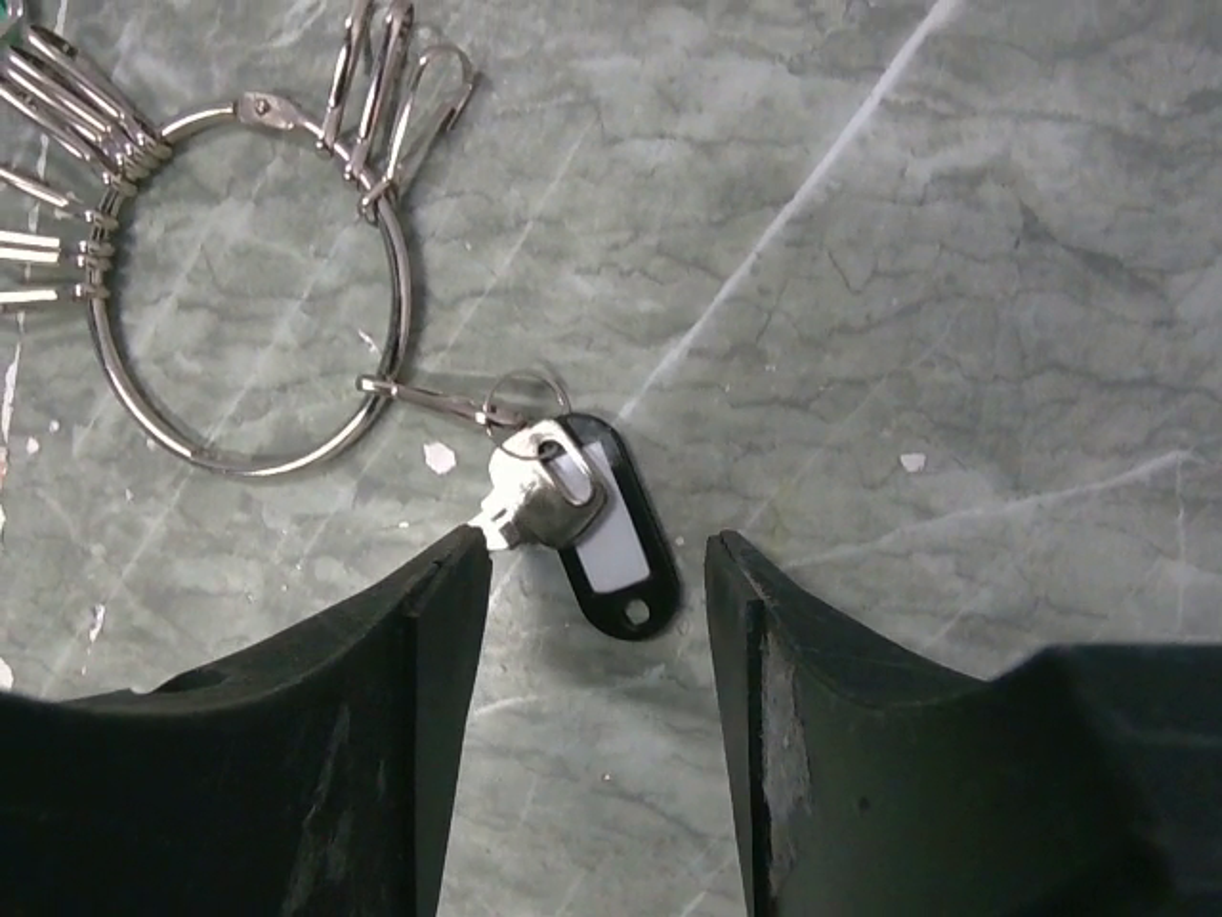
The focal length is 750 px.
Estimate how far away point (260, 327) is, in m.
0.171
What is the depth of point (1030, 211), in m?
0.135
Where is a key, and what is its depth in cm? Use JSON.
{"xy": [531, 507], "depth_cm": 15.9}
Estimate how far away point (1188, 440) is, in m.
0.133
